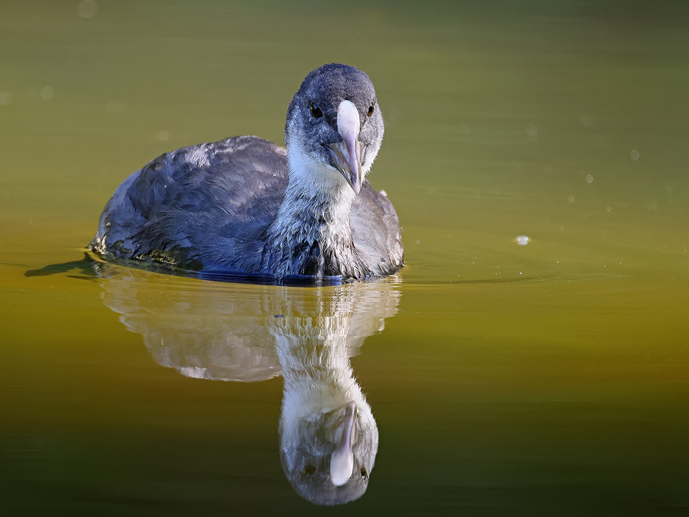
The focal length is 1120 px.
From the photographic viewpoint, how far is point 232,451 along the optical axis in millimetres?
3538

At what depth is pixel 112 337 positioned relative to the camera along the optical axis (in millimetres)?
4654

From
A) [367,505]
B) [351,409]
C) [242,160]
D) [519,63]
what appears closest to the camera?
[367,505]

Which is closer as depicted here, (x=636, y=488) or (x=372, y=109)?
(x=636, y=488)

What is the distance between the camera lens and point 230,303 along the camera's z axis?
522 cm

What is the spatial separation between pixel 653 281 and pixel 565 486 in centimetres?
274

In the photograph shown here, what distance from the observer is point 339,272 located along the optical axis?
6.02 meters

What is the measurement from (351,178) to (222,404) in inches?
69.5

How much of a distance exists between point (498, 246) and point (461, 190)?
142cm

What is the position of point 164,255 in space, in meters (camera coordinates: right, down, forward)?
(-1.00, -0.02, 6.26)

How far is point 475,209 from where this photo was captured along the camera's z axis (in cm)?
759

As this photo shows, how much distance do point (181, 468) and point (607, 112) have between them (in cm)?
809

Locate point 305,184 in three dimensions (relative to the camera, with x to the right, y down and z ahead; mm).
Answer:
(-210, -399, 6058)

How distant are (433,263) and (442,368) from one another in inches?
80.6

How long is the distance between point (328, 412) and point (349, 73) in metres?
2.31

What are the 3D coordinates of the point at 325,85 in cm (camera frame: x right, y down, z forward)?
(-10, -87, 564)

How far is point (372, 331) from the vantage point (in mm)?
4843

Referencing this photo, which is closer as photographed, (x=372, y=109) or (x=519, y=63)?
(x=372, y=109)

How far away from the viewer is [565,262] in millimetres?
6344

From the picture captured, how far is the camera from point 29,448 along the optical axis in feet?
11.6

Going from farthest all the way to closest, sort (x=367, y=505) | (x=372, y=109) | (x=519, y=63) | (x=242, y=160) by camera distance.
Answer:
(x=519, y=63) > (x=242, y=160) > (x=372, y=109) > (x=367, y=505)

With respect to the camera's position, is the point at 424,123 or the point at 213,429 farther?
the point at 424,123

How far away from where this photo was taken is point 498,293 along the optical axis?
5596 mm
